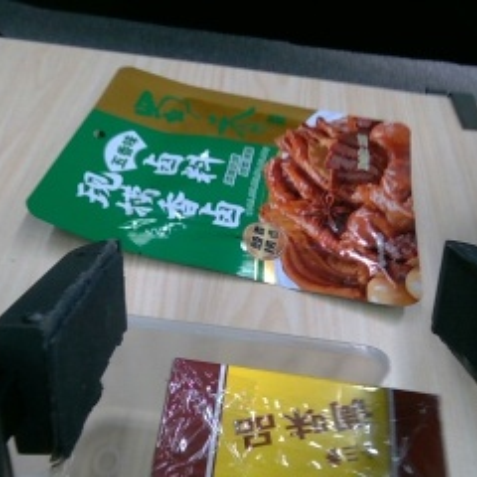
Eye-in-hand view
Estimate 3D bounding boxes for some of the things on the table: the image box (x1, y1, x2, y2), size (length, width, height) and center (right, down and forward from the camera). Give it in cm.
1. green food packet: [28, 68, 419, 306], [22.2, 15.6, 2.0], [0.5, -4.4, 28.2] cm

